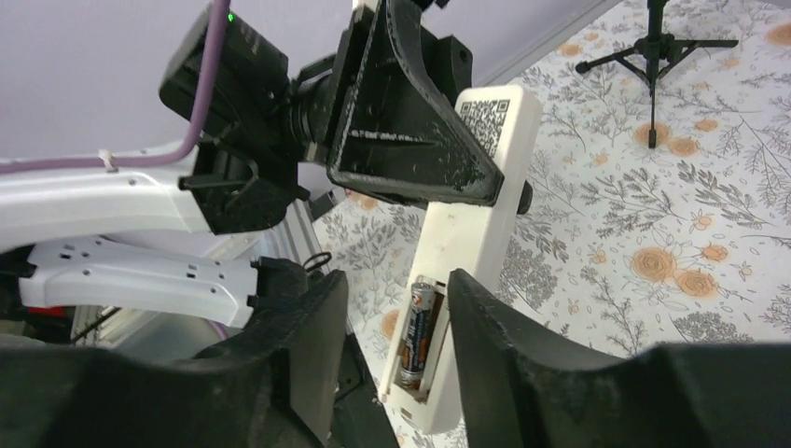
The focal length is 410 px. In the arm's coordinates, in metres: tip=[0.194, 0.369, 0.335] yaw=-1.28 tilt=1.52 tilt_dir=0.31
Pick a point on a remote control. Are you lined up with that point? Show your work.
Remote control: at (466, 215)
Where the gripper would land if lowered straight down: (428, 309)
Offset right in the picture ≈ 0.025 m
Offset up in the picture ≈ 0.031 m
Picture right, in the arm's axes = (cos(yaw), sin(yaw)) = (cos(-1.28), sin(-1.28)) = (0.287, -0.958)
Picture up, in the arm's axes = (-sin(yaw), cos(yaw)) = (0.958, 0.287)
Move = offset right × picture right + offset up × picture up = 0.025 × (0.287, -0.958) + 0.031 × (0.958, 0.287) = (0.037, -0.015) m
Goal = tip + move = (0.194, 0.369) + (0.037, -0.015) = (0.231, 0.354) m
Distance to move = √(0.037² + (-0.015)²) = 0.040 m
Lined up (within 0.02 m)? 0.040 ≥ 0.02, so no
